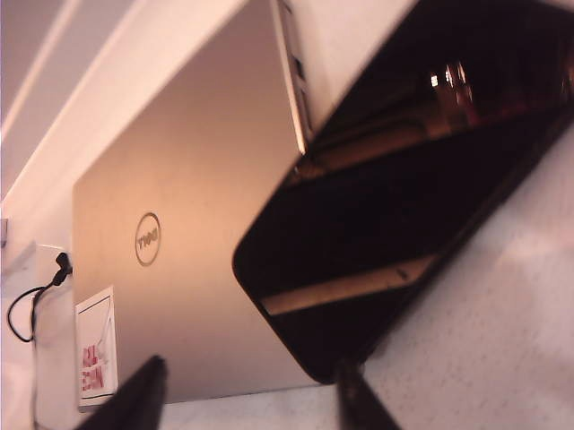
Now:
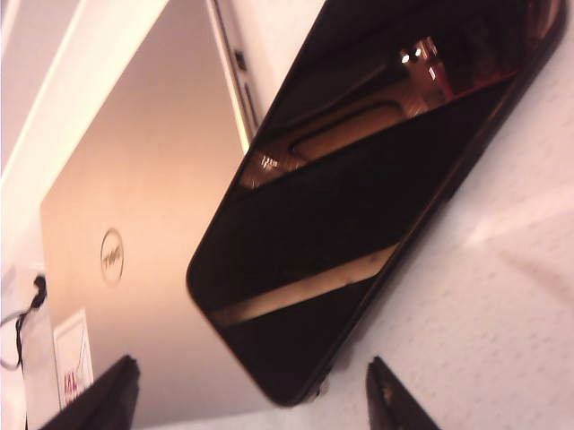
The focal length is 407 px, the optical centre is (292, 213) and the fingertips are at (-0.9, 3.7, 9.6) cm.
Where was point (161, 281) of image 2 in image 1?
[199, 265]
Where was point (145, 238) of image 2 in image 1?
[185, 224]
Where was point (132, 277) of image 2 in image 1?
[167, 259]
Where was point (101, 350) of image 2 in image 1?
[128, 328]
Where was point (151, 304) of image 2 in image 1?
[186, 285]
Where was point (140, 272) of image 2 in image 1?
[177, 256]
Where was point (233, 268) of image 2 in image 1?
[281, 255]
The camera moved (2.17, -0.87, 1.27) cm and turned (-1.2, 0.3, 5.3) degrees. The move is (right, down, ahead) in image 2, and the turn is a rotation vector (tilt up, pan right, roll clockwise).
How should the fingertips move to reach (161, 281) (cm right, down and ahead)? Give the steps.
In image 1: (199, 265)
Lens distortion: small
With the camera's turn undone = (199, 265) rotated by (1.2, -0.3, -5.3) degrees = (202, 265)
Disparity in x = 202 - 161 = 41 px
Pixels from centre = 202 - 292 = -90 px
Depth = (focal length × move right - pixels from centre × move ahead) / disparity = (407 × 2.17 - (-90) × 1.27) / 41 = (883.19 - (-114.3)) / 41 = 997.49 / 41 = 24.3 cm
Right of the camera = (x - centre x) × depth / focal length = (161 - 292) × 24.3 / 407 = -7.8 cm
Down from the camera = (y - centre y) × depth / focal length = (281 - 213) × 24.3 / 407 = 4.1 cm
Offset = (right, down, depth) - fingertips = (-7.8, 4.1, 24.3) - (-0.9, 3.7, 9.6) = (-6.9, 0.4, 14.7) cm
Between the fingers? no
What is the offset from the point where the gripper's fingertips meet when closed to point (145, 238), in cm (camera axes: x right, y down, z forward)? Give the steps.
In image 1: (185, 224)
Lens distortion: small
With the camera's turn undone = (185, 224) rotated by (1.2, -0.3, -5.3) degrees = (184, 225)
Disparity in x = 184 - 145 = 39 px
Pixels from centre = 184 - 292 = -108 px
Depth = (focal length × move right - pixels from centre × move ahead) / disparity = (407 × 2.17 - (-108) × 1.27) / 39 = (883.19 - (-137.16)) / 39 = 1020.35 / 39 = 26.2 cm
Right of the camera = (x - centre x) × depth / focal length = (145 - 292) × 26.2 / 407 = -9.5 cm
Down from the camera = (y - centre y) × depth / focal length = (238 - 213) × 26.2 / 407 = 1.6 cm
Offset = (right, down, depth) - fingertips = (-9.5, 1.6, 26.2) - (-0.9, 3.7, 9.6) = (-8.6, -2.1, 16.6) cm
Between the fingers? no
